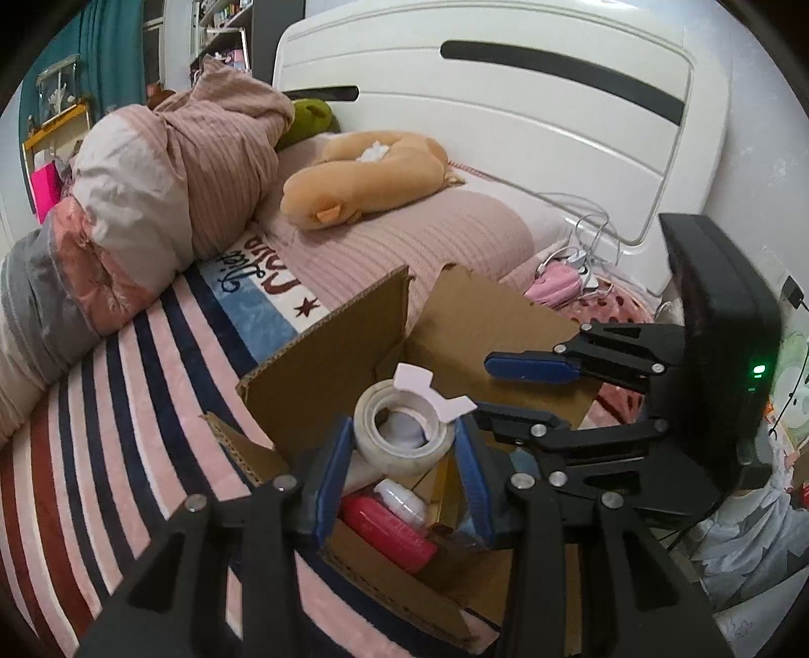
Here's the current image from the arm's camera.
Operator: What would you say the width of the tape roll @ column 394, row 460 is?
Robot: 1.6 in.
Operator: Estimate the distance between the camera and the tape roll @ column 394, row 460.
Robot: 4.3 in.
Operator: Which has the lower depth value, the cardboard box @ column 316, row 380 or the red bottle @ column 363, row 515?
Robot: The cardboard box.
